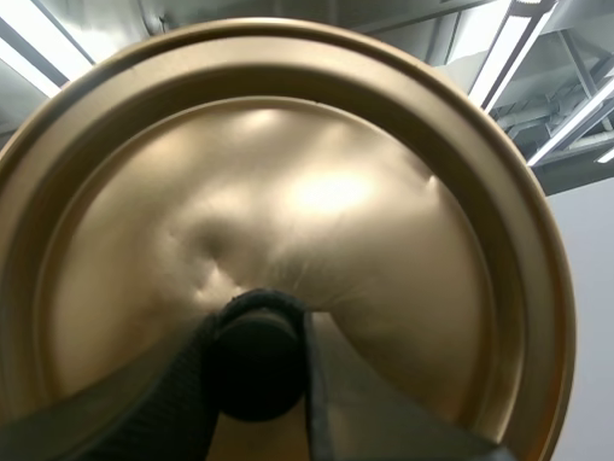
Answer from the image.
Is the surface at (116,264) nearer to the camera than the surface at (28,41), or the other way round? Answer: the surface at (116,264)
Is the surface at (159,88) more remote from the camera than the surface at (217,11)? Reply YES or NO. Answer: NO
Which object has the greater depth, the surface at (46,298) or the surface at (51,1)? Answer: the surface at (51,1)
How much distance lies between the surface at (46,298) and the surface at (59,291), point to point? Answer: 5 millimetres
Estimate the camera's range to the surface at (59,291). Answer: 146 millimetres
